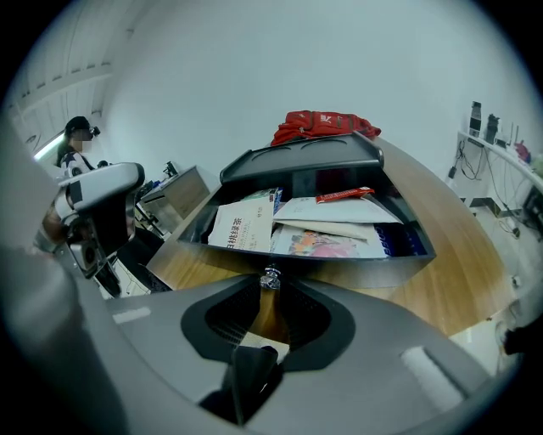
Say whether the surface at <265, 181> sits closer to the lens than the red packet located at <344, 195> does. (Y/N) N.
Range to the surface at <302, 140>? 24.9 centimetres.
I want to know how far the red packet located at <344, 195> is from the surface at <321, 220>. 4.7 centimetres.
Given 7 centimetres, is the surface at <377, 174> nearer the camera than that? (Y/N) N.
